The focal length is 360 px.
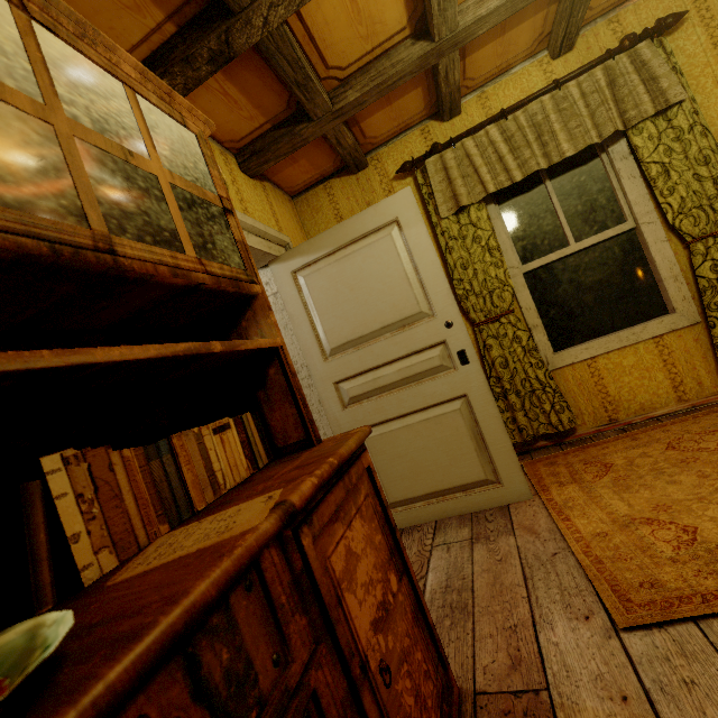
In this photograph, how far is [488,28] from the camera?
2.18m

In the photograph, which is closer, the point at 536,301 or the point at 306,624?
the point at 306,624

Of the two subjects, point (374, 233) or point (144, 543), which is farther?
point (374, 233)

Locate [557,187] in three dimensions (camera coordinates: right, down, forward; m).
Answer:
(1.58, -1.37, 2.87)

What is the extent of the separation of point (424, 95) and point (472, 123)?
47 centimetres

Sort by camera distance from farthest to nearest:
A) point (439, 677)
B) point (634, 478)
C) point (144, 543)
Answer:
point (634, 478) → point (439, 677) → point (144, 543)

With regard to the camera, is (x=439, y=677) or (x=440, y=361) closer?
(x=439, y=677)

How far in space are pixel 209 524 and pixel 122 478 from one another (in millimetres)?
222

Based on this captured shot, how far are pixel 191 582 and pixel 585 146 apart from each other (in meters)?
3.31

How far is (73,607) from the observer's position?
0.57 meters

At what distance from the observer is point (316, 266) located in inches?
98.7

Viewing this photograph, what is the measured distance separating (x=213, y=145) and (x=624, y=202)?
9.80 ft

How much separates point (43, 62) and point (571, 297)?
126 inches

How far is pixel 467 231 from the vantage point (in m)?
2.90

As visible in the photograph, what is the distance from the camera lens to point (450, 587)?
1.75m

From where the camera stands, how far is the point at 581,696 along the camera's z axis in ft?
3.52

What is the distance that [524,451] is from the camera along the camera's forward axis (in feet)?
9.86

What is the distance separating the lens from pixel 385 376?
2416mm

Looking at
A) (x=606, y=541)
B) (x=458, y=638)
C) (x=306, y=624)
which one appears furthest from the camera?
(x=606, y=541)

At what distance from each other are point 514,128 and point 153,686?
3.40m

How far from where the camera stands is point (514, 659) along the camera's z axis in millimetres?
1268

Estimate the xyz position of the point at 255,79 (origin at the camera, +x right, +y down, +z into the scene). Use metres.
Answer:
(-0.60, -1.61, 2.06)

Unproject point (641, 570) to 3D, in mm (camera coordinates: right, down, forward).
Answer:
(1109, 831, 1411)
